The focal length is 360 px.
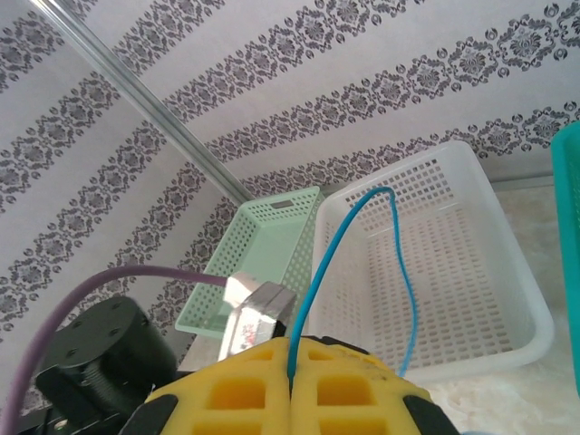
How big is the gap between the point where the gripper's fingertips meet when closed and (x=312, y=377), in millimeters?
24

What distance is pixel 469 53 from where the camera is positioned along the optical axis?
45.7 centimetres

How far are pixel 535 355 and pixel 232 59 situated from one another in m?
0.60

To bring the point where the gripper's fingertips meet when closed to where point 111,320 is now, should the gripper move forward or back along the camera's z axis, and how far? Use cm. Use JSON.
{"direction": "forward", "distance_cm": 13.6}

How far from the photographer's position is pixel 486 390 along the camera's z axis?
400mm

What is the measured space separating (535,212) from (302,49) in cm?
42.0

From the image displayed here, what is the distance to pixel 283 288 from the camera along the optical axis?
0.781ft

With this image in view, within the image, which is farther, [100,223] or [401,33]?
[100,223]

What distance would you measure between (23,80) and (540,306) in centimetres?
86.1

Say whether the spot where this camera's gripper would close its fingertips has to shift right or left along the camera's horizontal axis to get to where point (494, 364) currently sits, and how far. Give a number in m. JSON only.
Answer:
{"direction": "right", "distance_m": 0.183}

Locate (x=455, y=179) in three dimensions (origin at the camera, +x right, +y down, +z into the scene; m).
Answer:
(0.261, -0.065, 0.560)

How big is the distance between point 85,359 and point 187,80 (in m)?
0.64

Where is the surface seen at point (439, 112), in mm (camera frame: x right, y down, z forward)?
(230, -166, 544)

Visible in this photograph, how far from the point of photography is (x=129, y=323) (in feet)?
0.73

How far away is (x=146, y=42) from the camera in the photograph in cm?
68.0

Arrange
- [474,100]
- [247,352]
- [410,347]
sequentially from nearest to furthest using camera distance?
[247,352] → [410,347] → [474,100]

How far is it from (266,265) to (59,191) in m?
0.44

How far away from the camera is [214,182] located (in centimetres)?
93.3

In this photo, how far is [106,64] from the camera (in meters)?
0.74

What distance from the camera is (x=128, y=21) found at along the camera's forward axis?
2.150ft

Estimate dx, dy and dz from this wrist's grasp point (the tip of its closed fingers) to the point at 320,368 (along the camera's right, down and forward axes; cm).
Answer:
(0.6, -0.5, -2.0)

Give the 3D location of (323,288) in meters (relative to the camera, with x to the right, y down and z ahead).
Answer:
(0.048, 0.098, 0.519)

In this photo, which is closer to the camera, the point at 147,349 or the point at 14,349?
the point at 147,349

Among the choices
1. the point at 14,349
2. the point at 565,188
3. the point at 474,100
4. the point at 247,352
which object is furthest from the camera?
the point at 14,349

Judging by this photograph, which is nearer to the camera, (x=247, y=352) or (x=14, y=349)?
(x=247, y=352)

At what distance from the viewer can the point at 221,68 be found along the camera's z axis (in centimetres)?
65.6

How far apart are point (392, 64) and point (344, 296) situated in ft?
1.15
